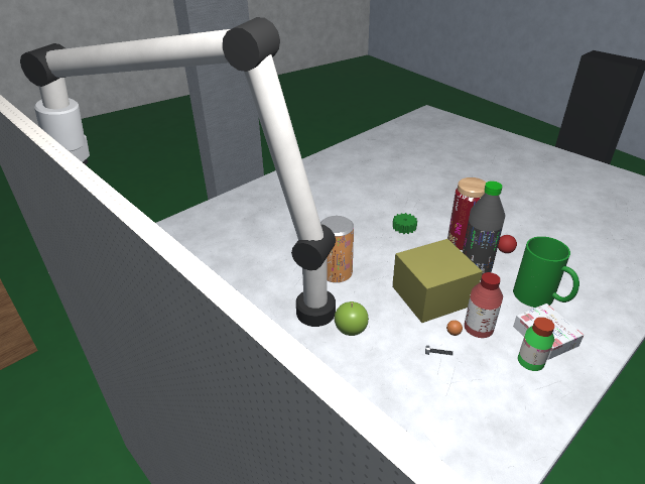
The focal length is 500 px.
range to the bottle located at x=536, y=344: 30.4 inches.
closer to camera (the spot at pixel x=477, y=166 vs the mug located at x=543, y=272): The mug located at x=543, y=272.
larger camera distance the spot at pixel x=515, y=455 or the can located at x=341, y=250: The can located at x=341, y=250.
